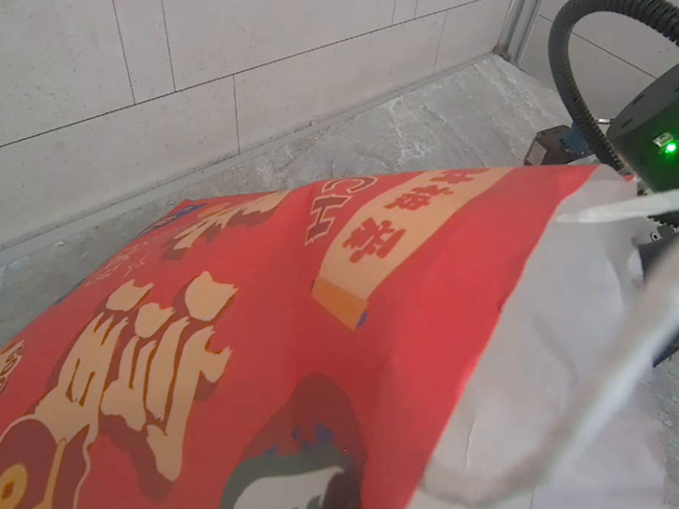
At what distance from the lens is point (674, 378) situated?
1.370ft

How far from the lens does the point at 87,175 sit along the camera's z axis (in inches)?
17.74

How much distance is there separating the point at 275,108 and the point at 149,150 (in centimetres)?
14.1

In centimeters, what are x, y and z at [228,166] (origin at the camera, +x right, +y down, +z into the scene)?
(-10.8, -8.2, 48.6)

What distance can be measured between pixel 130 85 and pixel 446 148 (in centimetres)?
31.8

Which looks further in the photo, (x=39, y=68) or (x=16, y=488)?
(x=39, y=68)

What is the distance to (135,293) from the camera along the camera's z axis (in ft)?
0.623

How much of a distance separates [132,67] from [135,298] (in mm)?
298

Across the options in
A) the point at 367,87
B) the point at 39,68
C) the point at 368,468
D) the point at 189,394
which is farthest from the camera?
the point at 367,87

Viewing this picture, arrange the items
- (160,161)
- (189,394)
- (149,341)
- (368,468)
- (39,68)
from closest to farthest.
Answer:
(368,468)
(189,394)
(149,341)
(39,68)
(160,161)

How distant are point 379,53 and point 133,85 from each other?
11.73 inches

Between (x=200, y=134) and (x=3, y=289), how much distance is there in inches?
8.24

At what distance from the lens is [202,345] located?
0.492ft

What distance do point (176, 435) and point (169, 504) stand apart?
1.5 cm

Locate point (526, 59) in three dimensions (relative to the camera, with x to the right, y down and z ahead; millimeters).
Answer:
(305, -299, 775)

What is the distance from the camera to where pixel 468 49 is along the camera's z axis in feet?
2.352

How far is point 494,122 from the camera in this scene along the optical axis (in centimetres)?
57.5

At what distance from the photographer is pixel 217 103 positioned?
49.0cm

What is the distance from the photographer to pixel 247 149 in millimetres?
546

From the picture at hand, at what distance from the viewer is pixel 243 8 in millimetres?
444

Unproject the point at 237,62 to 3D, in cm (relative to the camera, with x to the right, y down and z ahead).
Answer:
(-10.0, -17.6, 47.5)

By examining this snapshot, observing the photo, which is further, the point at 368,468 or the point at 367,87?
the point at 367,87

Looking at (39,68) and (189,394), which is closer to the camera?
(189,394)
